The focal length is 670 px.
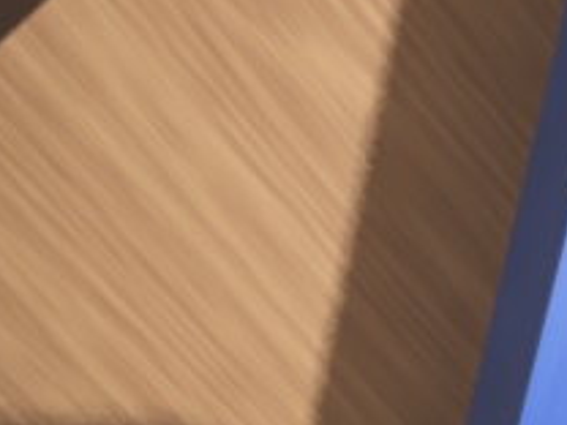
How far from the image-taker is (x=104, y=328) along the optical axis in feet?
0.764

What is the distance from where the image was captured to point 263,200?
0.722 ft

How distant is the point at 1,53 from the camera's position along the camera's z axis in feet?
0.758

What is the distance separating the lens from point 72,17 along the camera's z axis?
0.226 m

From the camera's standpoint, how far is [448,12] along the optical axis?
8.07 inches

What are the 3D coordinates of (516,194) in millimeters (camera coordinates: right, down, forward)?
(75, -6, 205)

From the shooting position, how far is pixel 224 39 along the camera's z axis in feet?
0.716

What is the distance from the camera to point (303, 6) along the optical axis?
213mm

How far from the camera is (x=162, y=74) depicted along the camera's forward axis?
0.730 ft

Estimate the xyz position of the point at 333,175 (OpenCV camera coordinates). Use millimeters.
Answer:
(17, -12, 215)

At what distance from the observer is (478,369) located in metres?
0.211
